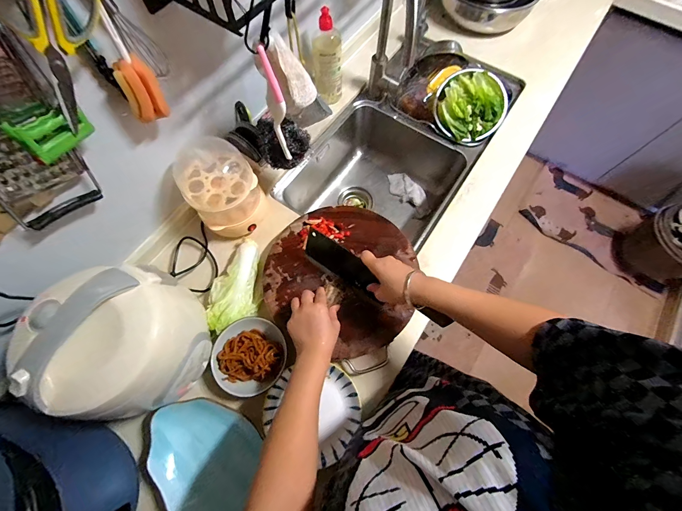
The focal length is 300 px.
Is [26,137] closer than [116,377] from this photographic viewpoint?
Yes

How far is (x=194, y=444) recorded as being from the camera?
0.520m

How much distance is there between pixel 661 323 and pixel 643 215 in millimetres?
596

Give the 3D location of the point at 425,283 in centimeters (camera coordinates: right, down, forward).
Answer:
(12.7, 4.3, 44.5)

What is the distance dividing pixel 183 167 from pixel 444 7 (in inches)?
37.56

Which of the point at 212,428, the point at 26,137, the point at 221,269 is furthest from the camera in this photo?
the point at 221,269

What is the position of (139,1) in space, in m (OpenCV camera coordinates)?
(-0.278, -0.351, 0.408)

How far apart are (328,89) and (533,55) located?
2.538 feet

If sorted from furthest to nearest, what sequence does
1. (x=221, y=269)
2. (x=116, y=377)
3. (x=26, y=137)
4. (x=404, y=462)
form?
(x=221, y=269)
(x=116, y=377)
(x=26, y=137)
(x=404, y=462)

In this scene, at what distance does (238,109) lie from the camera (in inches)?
25.53

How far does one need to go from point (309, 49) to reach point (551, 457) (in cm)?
86.8

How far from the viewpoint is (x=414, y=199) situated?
933 mm

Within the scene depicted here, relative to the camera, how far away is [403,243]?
0.635 m

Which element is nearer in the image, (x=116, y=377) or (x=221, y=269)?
(x=116, y=377)

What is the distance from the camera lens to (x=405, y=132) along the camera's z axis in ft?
2.842

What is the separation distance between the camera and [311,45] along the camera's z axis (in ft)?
2.364

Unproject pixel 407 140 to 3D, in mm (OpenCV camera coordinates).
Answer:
(198, -344, 881)

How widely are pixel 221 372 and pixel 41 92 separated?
48.0 cm

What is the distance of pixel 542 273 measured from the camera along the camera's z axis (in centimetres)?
149.9

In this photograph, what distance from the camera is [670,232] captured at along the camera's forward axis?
124.3 cm

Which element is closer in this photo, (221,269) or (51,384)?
(51,384)

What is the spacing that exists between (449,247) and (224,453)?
2.126ft

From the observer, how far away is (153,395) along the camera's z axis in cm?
45.9
